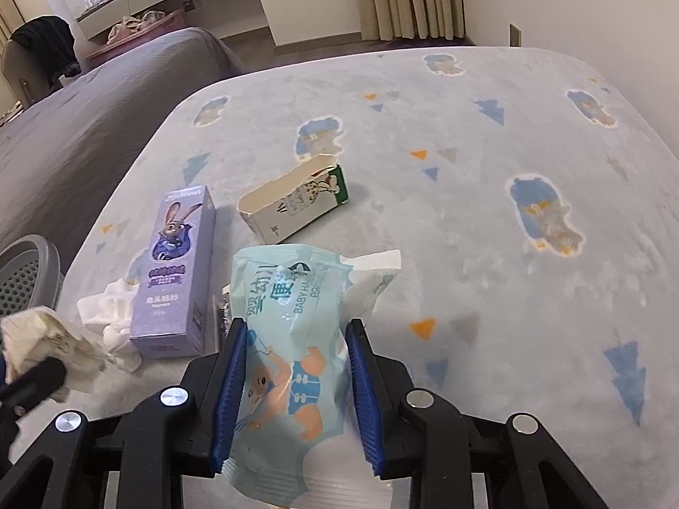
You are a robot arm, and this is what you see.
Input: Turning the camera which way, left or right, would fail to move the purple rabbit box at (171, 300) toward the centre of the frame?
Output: Right
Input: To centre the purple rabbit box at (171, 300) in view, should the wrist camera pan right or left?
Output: Left
